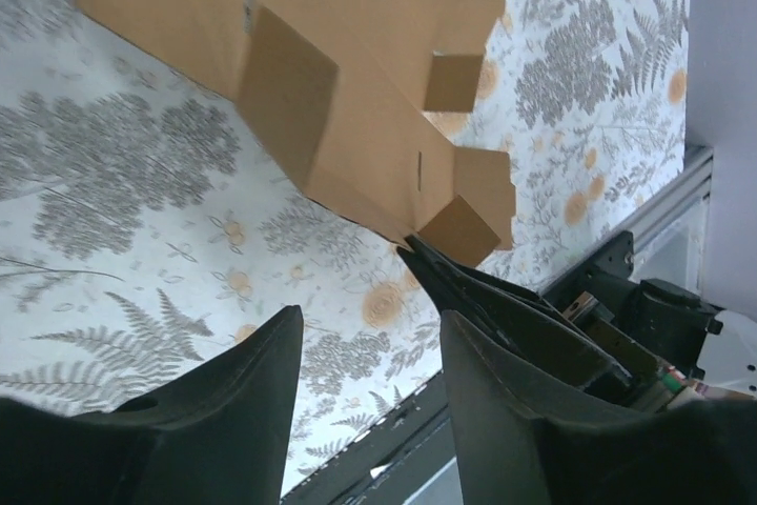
Looking down the gripper's axis, the fingertips are behind the sheet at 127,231 by 9.8 cm.
Relative to the jaws, the side-to-side position of the partly paper box at 332,68 is 1.1 cm left.
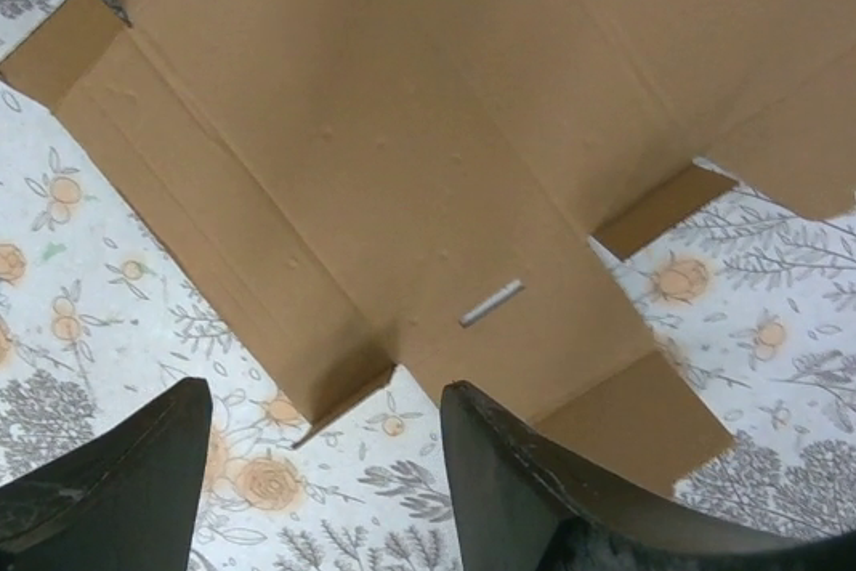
Looking down the gripper's axis, the fingertips are behind the cardboard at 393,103 by 15.2 cm.
Relative to the jaws, the side-to-side position of the cardboard is 2.6 cm right.
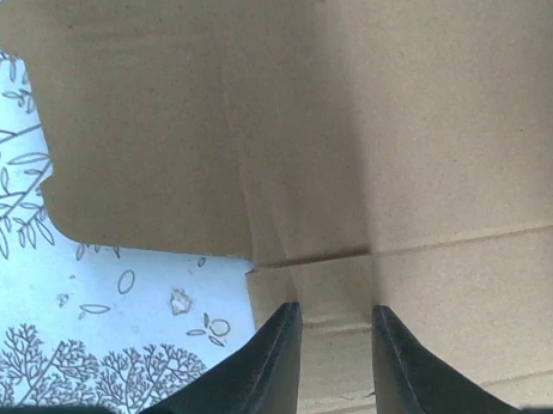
Looking down the gripper's axis, the fingertips are behind the cardboard at 450,134 by 3.7 cm.
Relative to the jaws, the side-to-side position of the cardboard at 450,134 is 3.2 cm right.
